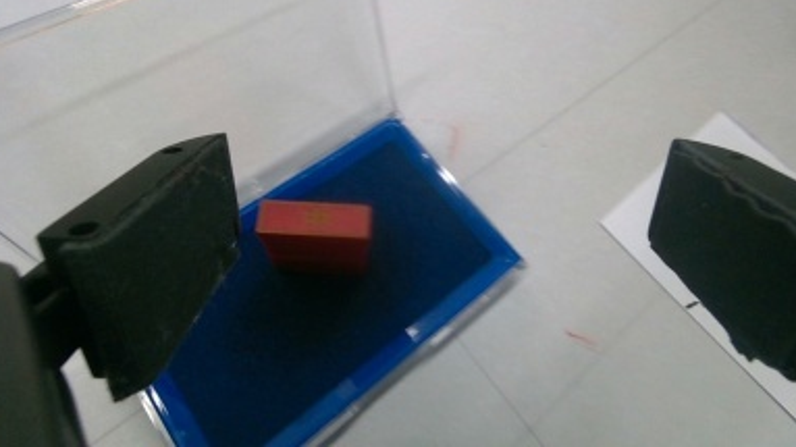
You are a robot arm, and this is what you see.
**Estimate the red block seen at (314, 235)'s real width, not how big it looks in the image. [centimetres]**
I'd put it at 3.6cm.

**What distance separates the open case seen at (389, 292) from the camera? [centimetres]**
About 16.8cm.

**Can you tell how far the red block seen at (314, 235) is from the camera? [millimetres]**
Maybe 144mm.

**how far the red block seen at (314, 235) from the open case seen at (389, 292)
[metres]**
Close to 0.040m.

